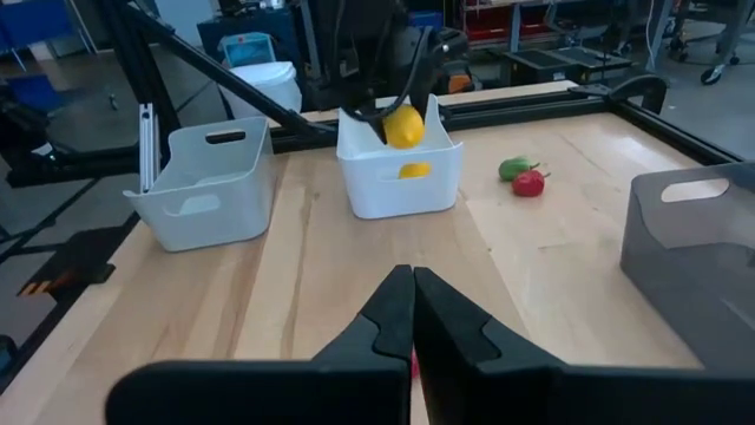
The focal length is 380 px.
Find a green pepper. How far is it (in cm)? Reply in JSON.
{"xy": [514, 165], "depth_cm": 47.0}
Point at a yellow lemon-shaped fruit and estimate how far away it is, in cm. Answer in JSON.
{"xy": [402, 123], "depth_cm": 43.7}
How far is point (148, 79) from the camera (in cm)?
54.9
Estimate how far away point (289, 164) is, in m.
0.594
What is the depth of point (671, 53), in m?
3.514
